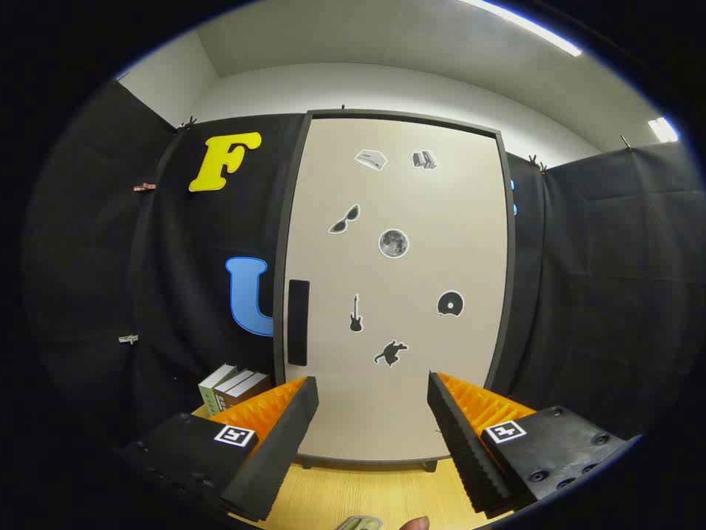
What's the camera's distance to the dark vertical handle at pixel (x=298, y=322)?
Roughly 35.7 centimeters.

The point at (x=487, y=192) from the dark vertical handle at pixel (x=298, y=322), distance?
roughly 39.7 centimeters

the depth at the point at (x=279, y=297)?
Around 36.3 centimeters.

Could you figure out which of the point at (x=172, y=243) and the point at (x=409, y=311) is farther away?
The point at (x=172, y=243) is deeper.

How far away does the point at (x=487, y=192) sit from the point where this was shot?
About 34.8 centimeters from the camera.

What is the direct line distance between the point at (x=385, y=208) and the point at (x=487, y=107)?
About 137.7 centimeters.

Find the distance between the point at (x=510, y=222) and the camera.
Looks like 34.0 centimeters.

